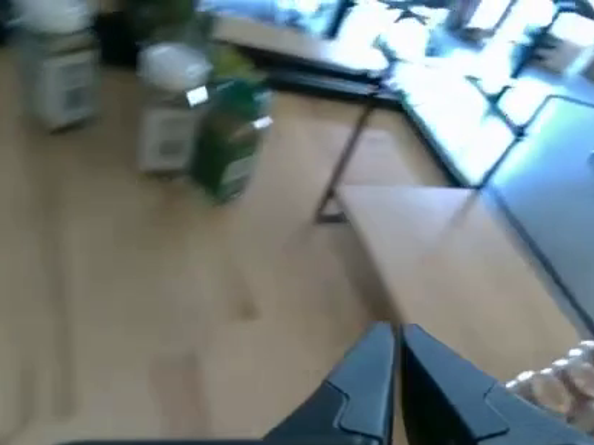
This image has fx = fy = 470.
Assuming x increases rightward, does the lid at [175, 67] have a larger x-coordinate than the image's centre pixel? no
Suppose the image is mirrored across its horizontal midline. Is the lid then right or left of centre? left
